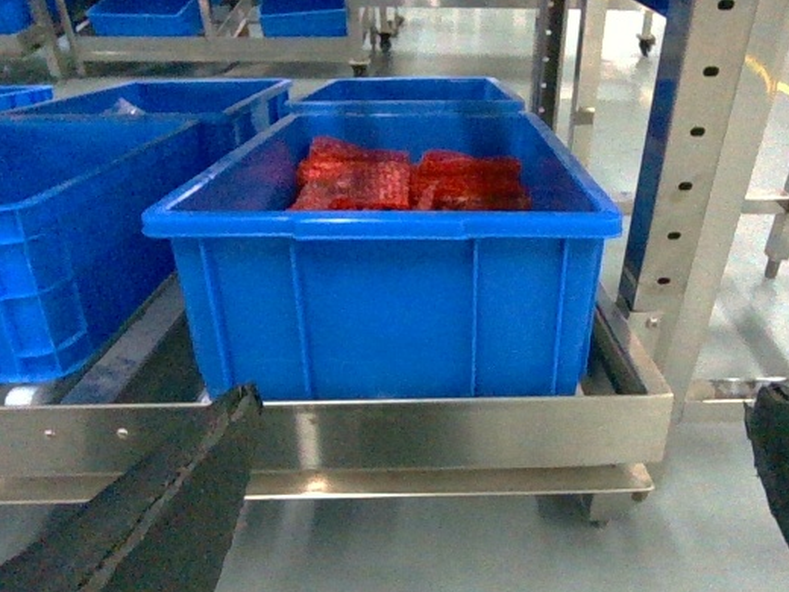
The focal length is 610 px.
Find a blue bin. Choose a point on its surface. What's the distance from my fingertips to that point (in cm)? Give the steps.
Where the fingertips would meet: pixel (500, 401), depth ~ 10.1 cm
Blue bin: pixel (311, 304), depth ~ 46.3 cm
Forward = object depth - fingertip depth = 46.3 - 10.1 = 36.2 cm
Right of the fingertips ~ -11.1 cm
Down from the fingertips ~ 0.8 cm
Distance = sqrt(forward**2 + right**2 + down**2) = sqrt(36.2**2 + (-11.1)**2 + 0.8**2) = 37.9 cm
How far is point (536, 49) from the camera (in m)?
1.118
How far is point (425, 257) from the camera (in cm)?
44.8
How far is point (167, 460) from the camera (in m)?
0.077
